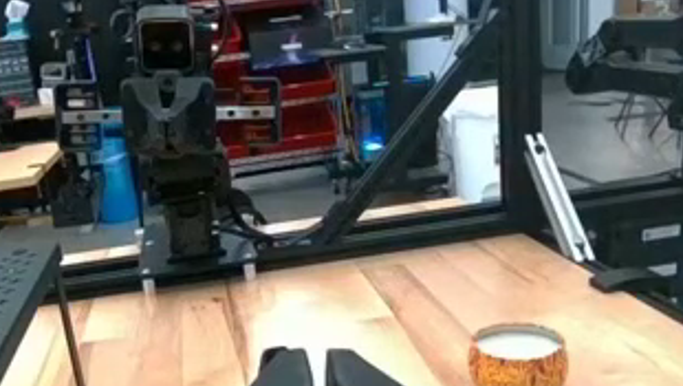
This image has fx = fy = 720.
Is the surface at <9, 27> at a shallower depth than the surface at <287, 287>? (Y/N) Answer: N
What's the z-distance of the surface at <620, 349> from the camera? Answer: 0.53 metres
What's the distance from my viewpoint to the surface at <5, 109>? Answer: 2.52 metres
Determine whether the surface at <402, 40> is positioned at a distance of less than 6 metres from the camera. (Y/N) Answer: Y
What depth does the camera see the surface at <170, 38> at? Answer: 0.59 metres
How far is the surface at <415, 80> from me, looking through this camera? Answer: 3.77 metres
